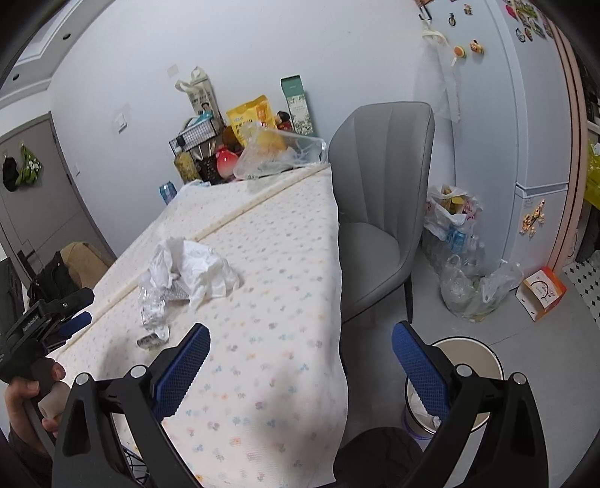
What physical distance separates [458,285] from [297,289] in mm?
875

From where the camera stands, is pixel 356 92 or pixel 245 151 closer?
pixel 245 151

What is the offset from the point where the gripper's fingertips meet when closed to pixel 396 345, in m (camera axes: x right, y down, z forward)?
(0.047, 0.007, -0.027)

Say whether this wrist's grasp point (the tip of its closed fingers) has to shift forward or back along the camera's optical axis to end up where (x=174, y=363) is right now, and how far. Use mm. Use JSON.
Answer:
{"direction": "back", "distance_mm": 57}

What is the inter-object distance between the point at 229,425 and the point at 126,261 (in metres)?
0.62

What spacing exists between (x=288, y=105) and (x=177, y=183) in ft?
2.62

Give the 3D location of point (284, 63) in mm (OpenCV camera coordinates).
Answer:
(-75, -907, 792)

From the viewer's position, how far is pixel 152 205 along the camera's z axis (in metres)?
1.29

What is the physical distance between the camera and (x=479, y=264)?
2.872 feet

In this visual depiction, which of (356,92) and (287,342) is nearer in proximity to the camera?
(287,342)

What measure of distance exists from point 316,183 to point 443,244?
79.9 cm

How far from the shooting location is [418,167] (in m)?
0.49

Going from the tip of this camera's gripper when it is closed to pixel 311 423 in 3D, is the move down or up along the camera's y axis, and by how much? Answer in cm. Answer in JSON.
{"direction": "down", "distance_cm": 9.6}

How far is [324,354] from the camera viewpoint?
0.20m

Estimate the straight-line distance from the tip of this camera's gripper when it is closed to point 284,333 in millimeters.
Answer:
105

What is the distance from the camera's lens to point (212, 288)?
0.29 m

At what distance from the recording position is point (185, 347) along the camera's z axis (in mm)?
83

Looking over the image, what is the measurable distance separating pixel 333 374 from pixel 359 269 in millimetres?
532

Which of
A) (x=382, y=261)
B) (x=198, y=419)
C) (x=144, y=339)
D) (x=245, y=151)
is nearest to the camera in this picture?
(x=198, y=419)

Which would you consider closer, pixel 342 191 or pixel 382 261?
pixel 382 261

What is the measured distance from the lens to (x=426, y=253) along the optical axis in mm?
1236

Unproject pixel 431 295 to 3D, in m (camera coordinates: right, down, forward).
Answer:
(0.665, 0.192, 1.024)

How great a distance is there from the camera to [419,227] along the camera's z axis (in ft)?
1.89

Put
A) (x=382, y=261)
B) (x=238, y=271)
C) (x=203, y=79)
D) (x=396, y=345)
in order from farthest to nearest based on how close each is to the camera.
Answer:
(x=203, y=79), (x=382, y=261), (x=238, y=271), (x=396, y=345)

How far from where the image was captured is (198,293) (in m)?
0.28

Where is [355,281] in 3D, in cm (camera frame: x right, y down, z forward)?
(16.5, 7.0, 66.9)

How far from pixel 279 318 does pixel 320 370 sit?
0.250 feet
